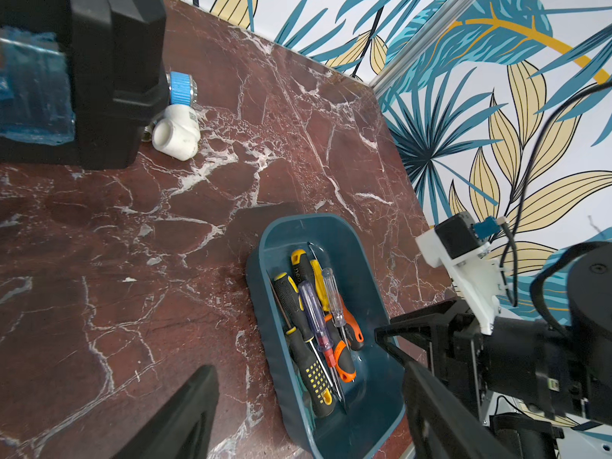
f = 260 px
<question>Horizontally speaking, is the white pipe fitting seen at (175,132) right of the tool tip?</question>
<answer>No</answer>
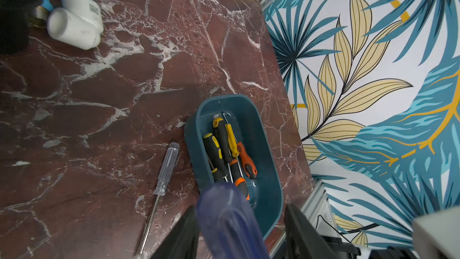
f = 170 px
<question>Horizontally speaking, is the teal storage box seen at (273,174) right of the tool tip?</question>
<answer>Yes</answer>
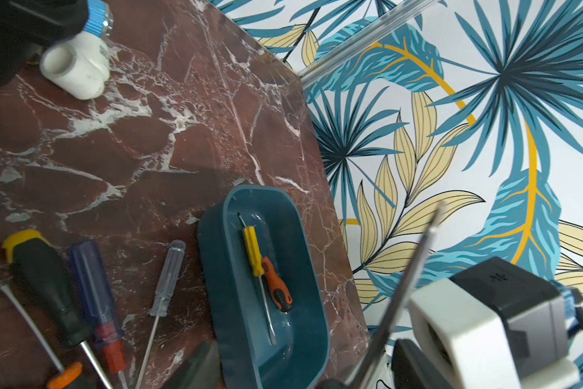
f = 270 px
<question>Horizontally speaking, is the storage box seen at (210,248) right of the tool tip?</question>
<answer>No</answer>
